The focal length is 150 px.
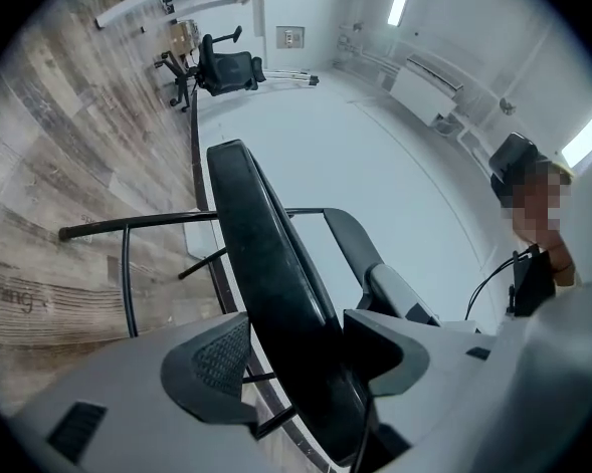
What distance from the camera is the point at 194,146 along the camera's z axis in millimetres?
1260

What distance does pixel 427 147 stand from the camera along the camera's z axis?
150.3 cm

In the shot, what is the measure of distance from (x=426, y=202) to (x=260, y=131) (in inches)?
70.88

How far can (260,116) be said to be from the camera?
58.33 inches

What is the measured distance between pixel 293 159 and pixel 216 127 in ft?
3.529

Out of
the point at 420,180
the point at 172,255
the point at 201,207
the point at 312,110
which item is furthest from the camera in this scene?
the point at 312,110

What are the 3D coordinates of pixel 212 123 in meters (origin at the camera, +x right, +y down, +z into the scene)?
(-0.999, -1.363, 1.435)

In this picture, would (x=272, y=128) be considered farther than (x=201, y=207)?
Yes

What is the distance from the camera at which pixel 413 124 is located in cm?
172.3

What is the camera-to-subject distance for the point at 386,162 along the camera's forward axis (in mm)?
1302

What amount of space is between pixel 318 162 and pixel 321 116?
2.754 ft

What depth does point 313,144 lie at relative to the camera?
1.324 meters

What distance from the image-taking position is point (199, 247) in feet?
2.386

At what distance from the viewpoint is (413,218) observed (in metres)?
1.084

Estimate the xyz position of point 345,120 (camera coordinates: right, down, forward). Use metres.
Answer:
(0.593, -1.432, 1.534)

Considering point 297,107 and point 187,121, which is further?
point 297,107

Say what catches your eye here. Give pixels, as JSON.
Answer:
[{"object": "panel", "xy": [268, 284]}]

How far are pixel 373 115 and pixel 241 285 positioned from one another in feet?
8.411
